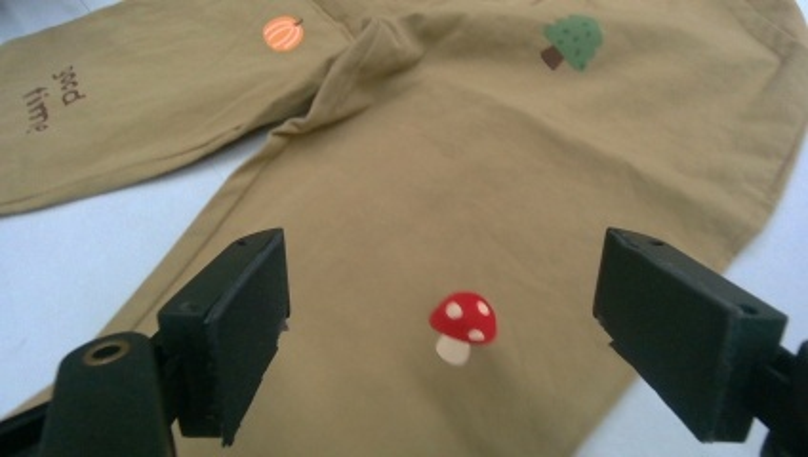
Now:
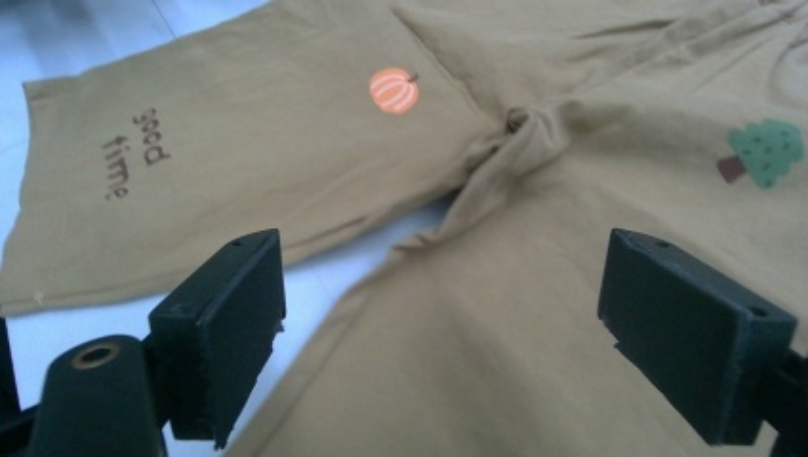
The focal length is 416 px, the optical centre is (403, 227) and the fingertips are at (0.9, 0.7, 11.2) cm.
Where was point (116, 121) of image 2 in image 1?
[37, 78]
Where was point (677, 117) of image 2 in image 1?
[501, 18]
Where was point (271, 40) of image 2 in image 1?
[178, 7]
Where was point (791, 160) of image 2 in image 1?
[595, 45]
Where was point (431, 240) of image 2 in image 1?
[302, 124]
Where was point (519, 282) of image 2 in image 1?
[383, 156]
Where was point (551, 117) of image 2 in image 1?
[396, 24]
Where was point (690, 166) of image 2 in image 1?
[521, 59]
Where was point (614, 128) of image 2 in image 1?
[456, 34]
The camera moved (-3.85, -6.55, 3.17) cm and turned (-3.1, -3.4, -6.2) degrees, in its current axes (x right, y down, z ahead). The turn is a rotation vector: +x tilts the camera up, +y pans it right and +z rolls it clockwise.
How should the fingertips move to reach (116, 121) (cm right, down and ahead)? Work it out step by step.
Match in image 1: (37, 78)
Lens distortion: small
Corrected for the turn = (37, 78) rotated by (3.1, 3.4, 6.2) degrees = (90, 23)
Shift in y = 23 − 121 = -98 px
Pixels from centre = 23 − 227 = -204 px
Depth = (focal length × move down − pixels from centre × move ahead) / shift = (416 × (-6.55) − (-204) × 3.17) / (-98) = (-2724.8 − (-646.68)) / (-98) = -2078.12 / (-98) = 21.2 cm
Right of the camera ≈ -14.8 cm
Down from the camera ≈ -5.5 cm
From the fingertips = (right, down, depth) − fingertips = (-14.8, -5.5, 21.2) − (0.9, 0.7, 11.2) = (-15.7, -6.2, 10.0) cm
Between the fingers? no
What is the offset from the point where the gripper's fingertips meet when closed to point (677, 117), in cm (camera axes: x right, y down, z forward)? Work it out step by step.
Match in image 1: (501, 18)
Lens distortion: small
Corrected for the turn = (501, 18) rotated by (3.1, 3.4, 6.2) degrees = (555, -1)
Shift in x = 555 − 677 = -122 px
Pixels from centre = 555 − 403 = 152 px
Depth = (focal length × move right − pixels from centre × move ahead) / shift = (416 × (-3.85) − 152 × 3.17) / (-122) = (-1601.6 − 481.84) / (-122) = -2083.44 / (-122) = 17.1 cm
Right of the camera = (x − centre x) × depth / focal length = (677 − 403) × 17.1 / 416 = 11.3 cm
Down from the camera = (y − centre y) × depth / focal length = (117 − 227) × 17.1 / 416 = -4.5 cm
From the fingertips = (right, down, depth) − fingertips = (11.3, -4.5, 17.1) − (0.9, 0.7, 11.2) = (10.4, -5.2, 5.9) cm
Between the fingers? no
